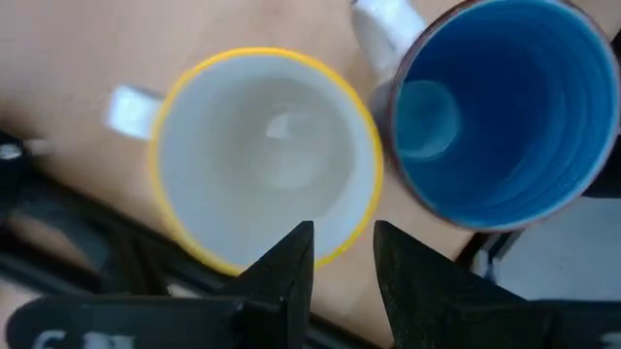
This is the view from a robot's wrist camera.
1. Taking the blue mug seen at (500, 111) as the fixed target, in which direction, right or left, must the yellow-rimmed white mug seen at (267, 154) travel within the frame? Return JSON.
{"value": "right"}
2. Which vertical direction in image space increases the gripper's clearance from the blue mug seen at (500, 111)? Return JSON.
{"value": "down"}
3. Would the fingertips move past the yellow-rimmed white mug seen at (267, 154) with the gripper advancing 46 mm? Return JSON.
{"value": false}
